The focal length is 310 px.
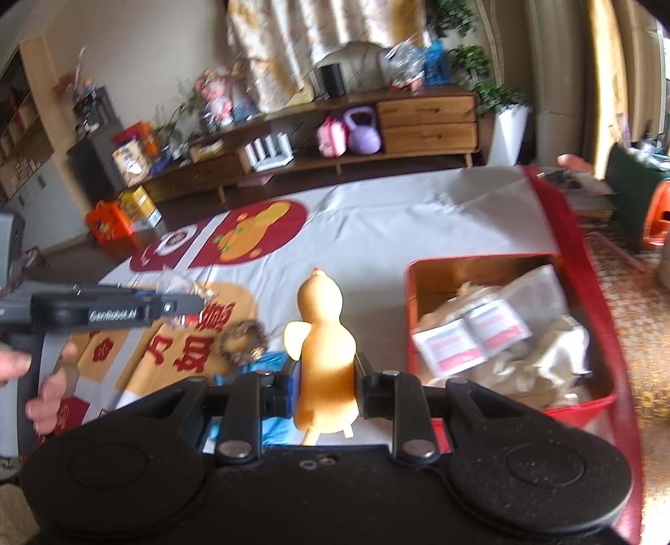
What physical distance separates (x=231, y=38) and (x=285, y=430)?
1939mm

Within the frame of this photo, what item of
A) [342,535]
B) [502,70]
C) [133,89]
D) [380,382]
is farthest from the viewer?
[133,89]

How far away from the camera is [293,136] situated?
1.858 m

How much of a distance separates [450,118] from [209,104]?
1.484 metres

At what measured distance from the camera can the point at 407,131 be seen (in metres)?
1.441

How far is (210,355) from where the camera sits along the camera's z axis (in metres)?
0.375

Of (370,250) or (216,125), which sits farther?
(216,125)

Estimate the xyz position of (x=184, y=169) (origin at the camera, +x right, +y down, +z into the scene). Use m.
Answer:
(-0.953, -0.765, 1.813)

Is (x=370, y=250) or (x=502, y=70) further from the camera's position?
(x=502, y=70)

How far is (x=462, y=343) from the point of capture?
0.247 m

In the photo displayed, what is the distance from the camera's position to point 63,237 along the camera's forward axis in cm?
251.7

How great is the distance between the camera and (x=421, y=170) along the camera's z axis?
1.563m

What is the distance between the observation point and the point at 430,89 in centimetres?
137.4

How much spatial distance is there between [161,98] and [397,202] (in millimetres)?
2210

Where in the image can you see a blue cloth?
(264,363)

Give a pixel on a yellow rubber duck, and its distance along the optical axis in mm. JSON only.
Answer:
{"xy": [323, 336], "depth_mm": 139}

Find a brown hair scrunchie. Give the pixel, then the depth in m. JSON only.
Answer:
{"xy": [243, 336], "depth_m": 0.381}

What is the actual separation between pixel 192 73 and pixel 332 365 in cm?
229.9

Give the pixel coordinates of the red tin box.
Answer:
(586, 409)

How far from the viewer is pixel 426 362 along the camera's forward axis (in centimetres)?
24.5

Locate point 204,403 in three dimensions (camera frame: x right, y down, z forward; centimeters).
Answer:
(-3.6, 3.4, 8.0)
